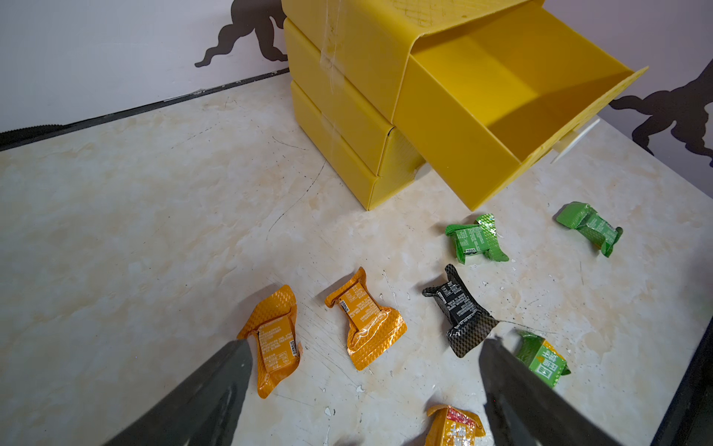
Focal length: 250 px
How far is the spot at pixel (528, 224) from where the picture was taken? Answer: 38.4 cm
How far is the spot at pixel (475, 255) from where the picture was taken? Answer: 34.7 cm
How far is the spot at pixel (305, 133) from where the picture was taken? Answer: 41.7 cm
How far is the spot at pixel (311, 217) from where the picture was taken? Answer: 34.4 cm
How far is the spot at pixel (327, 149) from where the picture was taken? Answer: 36.2 cm
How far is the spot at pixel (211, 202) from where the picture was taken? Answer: 33.8 cm
